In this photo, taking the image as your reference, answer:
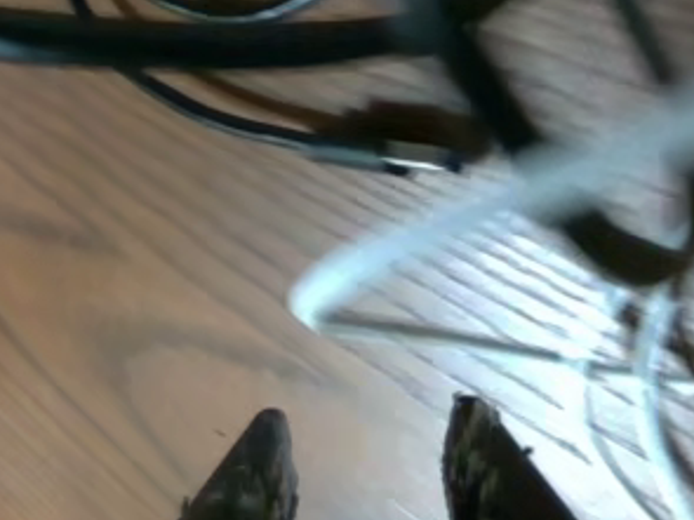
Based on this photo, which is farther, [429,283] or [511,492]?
[429,283]

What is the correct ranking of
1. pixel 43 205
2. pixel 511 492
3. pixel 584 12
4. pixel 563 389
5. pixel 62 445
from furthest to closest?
1. pixel 62 445
2. pixel 43 205
3. pixel 563 389
4. pixel 584 12
5. pixel 511 492

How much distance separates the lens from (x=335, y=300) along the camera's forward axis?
19.0 centimetres

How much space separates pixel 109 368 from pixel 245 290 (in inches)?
2.98

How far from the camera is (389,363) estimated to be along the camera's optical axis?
0.187 metres

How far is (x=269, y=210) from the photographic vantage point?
19.3cm

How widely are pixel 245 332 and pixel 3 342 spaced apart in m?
0.128

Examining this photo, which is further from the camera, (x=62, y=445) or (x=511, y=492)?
(x=62, y=445)

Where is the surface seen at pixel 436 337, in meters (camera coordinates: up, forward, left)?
(-0.018, 0.177, -0.020)

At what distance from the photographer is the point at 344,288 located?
187mm

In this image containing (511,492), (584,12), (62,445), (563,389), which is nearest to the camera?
(511,492)

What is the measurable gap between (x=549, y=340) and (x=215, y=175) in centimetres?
9.4

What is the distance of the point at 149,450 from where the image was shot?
0.257 meters

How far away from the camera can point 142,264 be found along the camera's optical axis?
229mm

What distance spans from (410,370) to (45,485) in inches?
7.54

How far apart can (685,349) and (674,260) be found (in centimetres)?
1.8

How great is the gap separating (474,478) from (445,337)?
98mm

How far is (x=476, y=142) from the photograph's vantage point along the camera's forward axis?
0.155 metres

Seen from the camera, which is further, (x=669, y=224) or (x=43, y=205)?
(x=43, y=205)

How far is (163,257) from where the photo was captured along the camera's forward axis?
0.222 m

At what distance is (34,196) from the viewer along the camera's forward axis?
250 mm

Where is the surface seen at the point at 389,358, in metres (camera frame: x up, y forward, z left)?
(-0.024, 0.187, -0.010)

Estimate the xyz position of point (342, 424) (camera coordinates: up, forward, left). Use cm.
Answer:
(-4.3, 20.3, 0.1)
